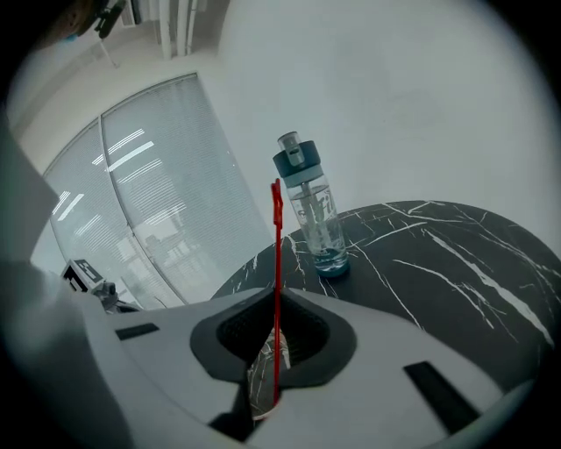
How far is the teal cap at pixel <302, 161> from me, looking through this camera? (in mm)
It's about 172 millimeters away.
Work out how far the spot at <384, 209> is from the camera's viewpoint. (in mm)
It's roughly 377 millimeters from the lens.
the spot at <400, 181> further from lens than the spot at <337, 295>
Yes
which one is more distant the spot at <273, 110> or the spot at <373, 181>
The more distant is the spot at <273, 110>.
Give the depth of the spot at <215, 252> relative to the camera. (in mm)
Approximately 1126 millimeters.
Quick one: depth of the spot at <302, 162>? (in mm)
About 173 millimeters.
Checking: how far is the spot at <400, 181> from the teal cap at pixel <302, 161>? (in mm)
I'd say 504 millimeters.
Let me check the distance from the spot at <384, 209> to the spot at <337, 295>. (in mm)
Best guess: 349 millimeters.
